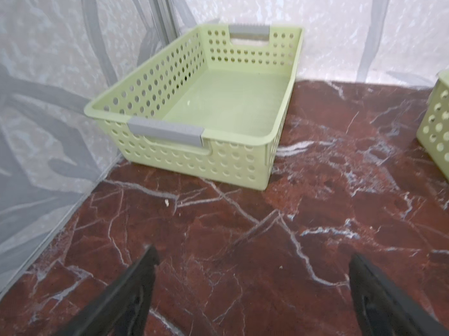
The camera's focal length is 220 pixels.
> How far is the green basket at <211, 110> from the end of the gripper fingers?
(A) 28.8 centimeters (B) 59.7 centimeters
(A) 28.8 centimeters
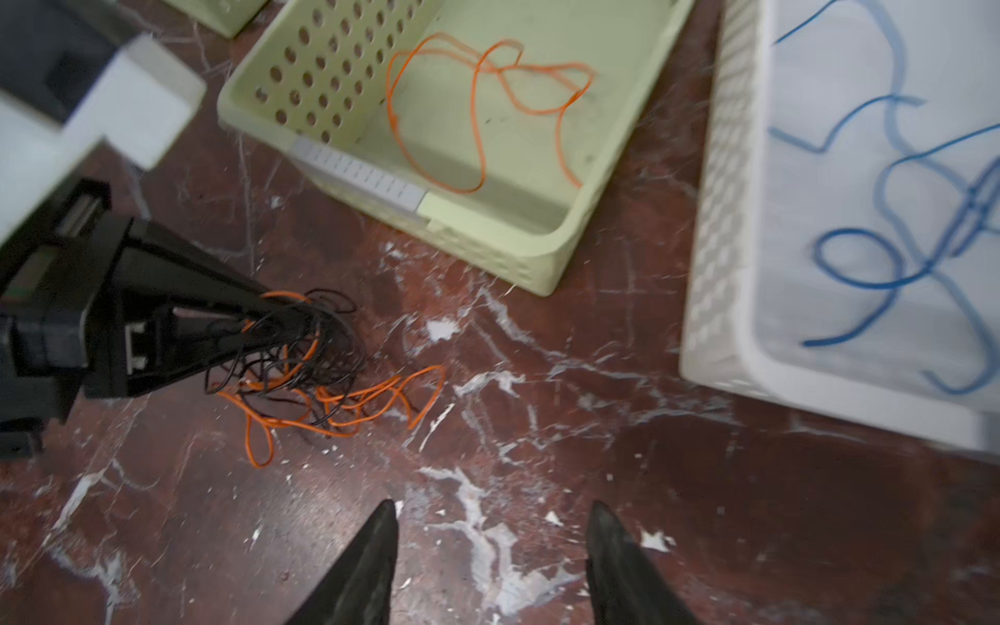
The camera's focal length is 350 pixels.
> How far is the white basket at <719, 244> from the end of the gripper fingers?
(A) 4.1 centimeters (B) 14.9 centimeters (C) 7.8 centimeters (D) 28.5 centimeters
(B) 14.9 centimeters
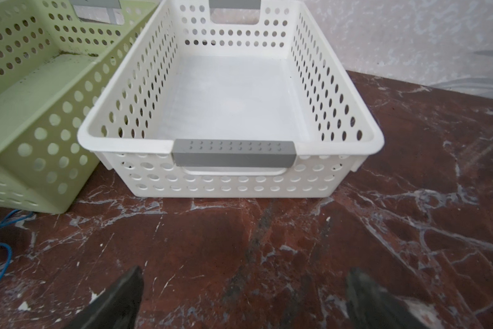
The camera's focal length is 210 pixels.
> How far is the white basket at <228, 102> from the end of the gripper fingers?
(A) 81.9 centimeters (B) 23.5 centimeters (C) 43.9 centimeters
(B) 23.5 centimeters
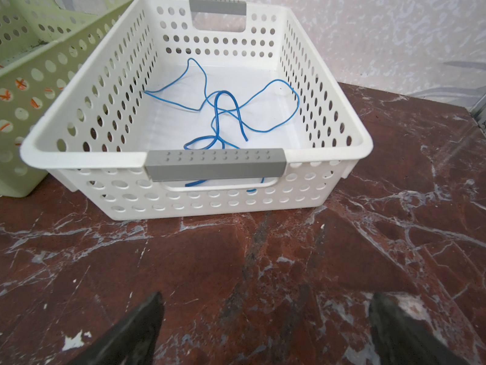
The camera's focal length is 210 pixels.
> How far is the white basket at <327, 103> from the end of the gripper fingers?
(A) 35.1 centimeters (B) 16.8 centimeters (C) 24.3 centimeters (D) 50.8 centimeters
(B) 16.8 centimeters
